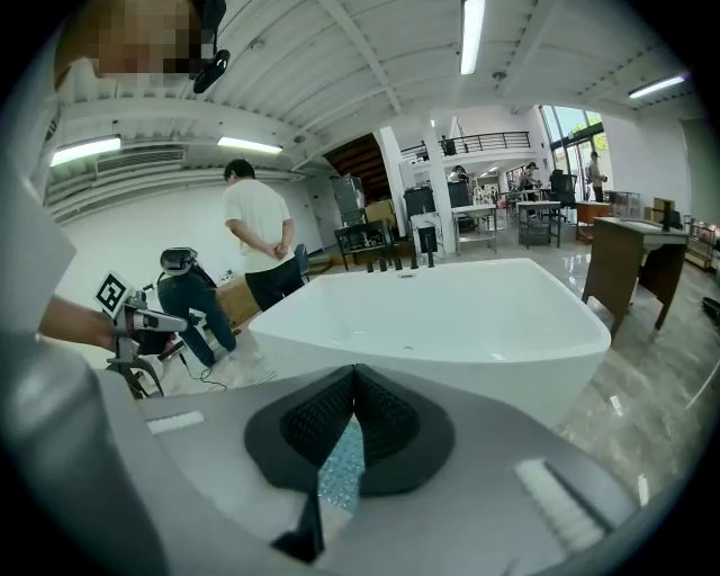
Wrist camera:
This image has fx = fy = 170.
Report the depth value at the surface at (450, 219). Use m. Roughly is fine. 3.0
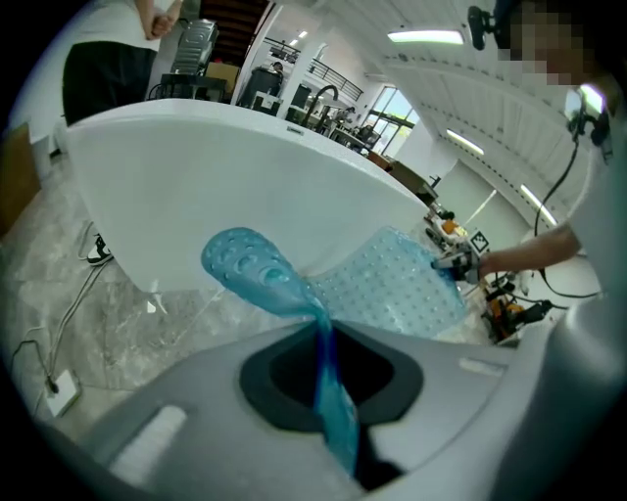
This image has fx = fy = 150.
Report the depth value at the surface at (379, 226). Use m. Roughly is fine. 0.8
